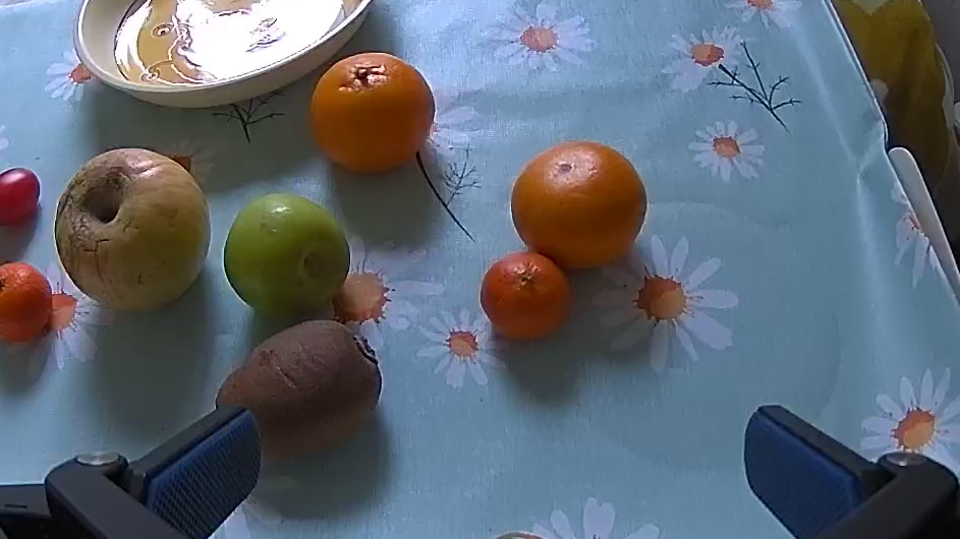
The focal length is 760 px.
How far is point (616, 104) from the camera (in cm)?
40.4
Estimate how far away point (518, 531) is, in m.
0.27
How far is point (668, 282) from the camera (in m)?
0.34
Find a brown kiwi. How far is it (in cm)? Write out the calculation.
Pixel: (309, 385)
Opposite edges: (263, 341), (346, 435)
Span in the image = √((346 − 263)² + (435 − 341)²) = 125 px
Actual span ≈ 4.8 cm
Distance = focal length × actual span / span in the image = 760 × 4.8 / 125 = 29.2 cm
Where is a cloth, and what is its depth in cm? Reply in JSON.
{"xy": [784, 275], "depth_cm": 34.0}
